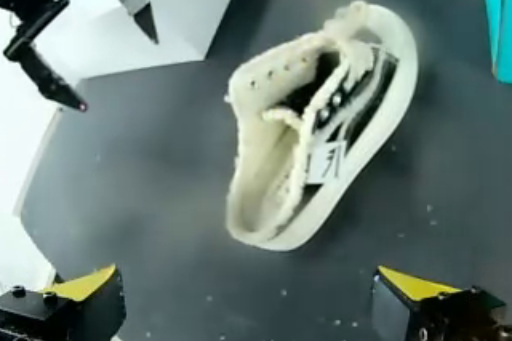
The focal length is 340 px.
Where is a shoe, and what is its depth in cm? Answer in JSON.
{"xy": [320, 100], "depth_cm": 23.4}
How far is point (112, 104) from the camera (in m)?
0.564
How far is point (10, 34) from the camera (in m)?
1.159
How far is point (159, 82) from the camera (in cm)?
51.3
